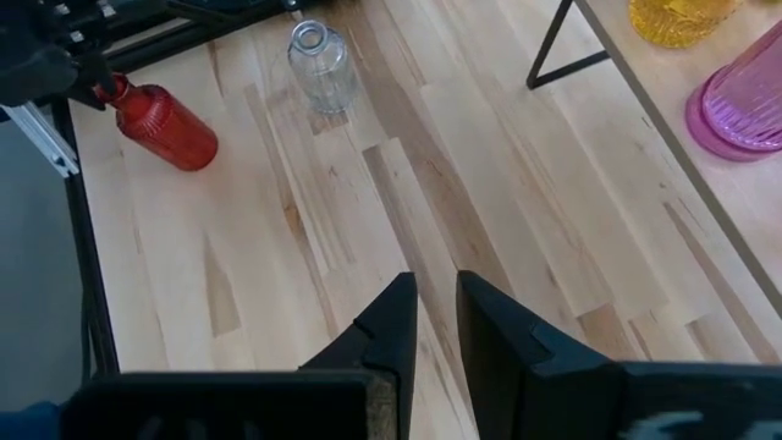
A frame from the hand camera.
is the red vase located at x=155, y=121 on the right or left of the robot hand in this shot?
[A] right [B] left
[B]
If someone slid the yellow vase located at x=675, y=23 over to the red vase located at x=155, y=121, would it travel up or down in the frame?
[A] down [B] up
[A]
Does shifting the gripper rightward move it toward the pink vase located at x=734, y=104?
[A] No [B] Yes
[B]
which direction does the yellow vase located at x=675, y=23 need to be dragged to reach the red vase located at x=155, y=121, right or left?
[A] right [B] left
[B]
